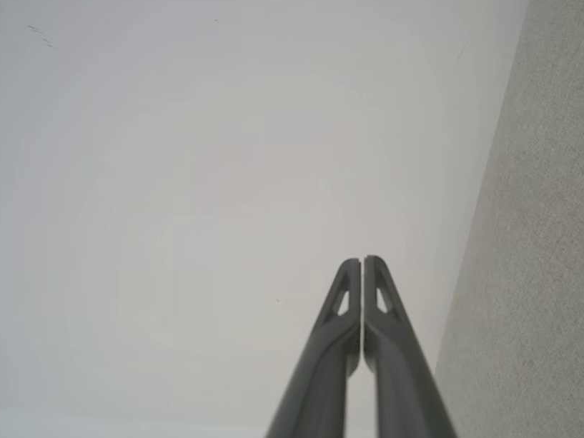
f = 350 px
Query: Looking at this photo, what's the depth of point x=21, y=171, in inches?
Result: Estimated at 25in.
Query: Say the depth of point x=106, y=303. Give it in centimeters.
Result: Its depth is about 74cm.
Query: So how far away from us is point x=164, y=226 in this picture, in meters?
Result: It's roughly 0.68m from the lens.
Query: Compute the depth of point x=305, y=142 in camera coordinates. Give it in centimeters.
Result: Looks like 58cm.
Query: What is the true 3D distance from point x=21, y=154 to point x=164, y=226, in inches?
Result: My estimate is 9in.
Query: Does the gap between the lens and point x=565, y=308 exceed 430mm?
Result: no
